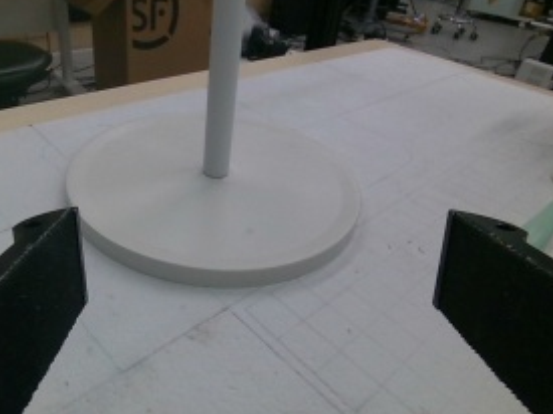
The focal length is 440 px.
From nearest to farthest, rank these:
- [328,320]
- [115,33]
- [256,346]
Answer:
[256,346], [328,320], [115,33]

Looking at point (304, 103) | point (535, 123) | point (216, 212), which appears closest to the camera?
point (216, 212)

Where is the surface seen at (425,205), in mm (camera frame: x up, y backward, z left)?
(1, -352, -112)

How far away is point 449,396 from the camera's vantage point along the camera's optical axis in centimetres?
20.6

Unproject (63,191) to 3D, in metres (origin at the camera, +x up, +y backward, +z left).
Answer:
(0.010, -0.283, 0.147)

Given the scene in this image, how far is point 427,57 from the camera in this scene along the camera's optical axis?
80.7cm

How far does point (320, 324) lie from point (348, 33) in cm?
348.4

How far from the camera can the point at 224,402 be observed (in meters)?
0.180

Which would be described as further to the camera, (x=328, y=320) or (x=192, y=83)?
(x=192, y=83)

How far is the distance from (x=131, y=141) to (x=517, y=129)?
0.441 meters

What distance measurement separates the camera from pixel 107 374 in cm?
17.8

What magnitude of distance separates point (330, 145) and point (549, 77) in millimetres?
3079

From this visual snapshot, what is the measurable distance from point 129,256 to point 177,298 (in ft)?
0.123

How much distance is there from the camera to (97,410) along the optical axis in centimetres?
16.4

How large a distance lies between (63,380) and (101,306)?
0.044 m

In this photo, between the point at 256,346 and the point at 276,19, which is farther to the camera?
the point at 276,19

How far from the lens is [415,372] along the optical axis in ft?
0.701

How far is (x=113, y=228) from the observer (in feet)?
0.799

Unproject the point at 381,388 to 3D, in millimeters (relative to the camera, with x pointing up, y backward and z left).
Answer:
(-82, -202, -46)

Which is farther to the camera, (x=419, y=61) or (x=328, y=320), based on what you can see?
(x=419, y=61)

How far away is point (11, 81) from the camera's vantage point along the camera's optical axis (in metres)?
0.942

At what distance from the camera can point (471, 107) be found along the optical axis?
58.7 centimetres

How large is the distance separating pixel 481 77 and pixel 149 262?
677 mm
